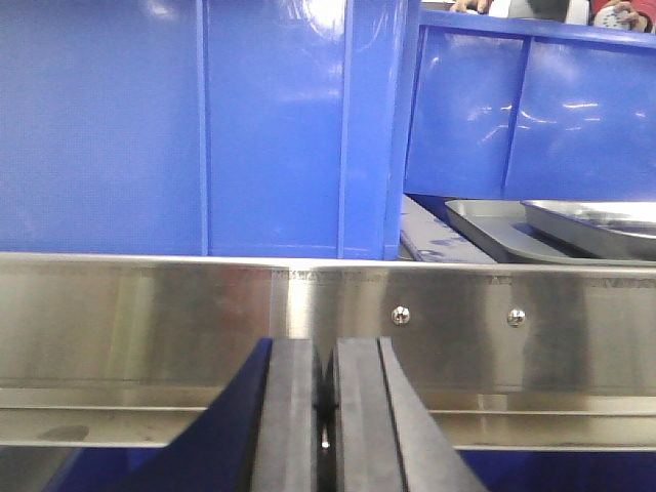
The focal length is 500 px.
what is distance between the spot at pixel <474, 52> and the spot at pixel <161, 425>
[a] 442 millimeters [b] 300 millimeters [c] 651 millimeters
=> a
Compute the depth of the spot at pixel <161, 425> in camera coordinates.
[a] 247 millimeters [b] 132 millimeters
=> a
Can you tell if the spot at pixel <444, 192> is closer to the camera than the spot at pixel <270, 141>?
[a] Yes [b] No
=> b
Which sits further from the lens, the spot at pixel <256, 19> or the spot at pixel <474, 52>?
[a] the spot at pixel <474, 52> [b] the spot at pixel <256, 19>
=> a
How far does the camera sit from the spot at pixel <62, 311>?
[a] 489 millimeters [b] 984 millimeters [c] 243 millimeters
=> c
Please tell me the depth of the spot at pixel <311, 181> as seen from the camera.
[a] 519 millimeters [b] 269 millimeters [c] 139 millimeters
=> b
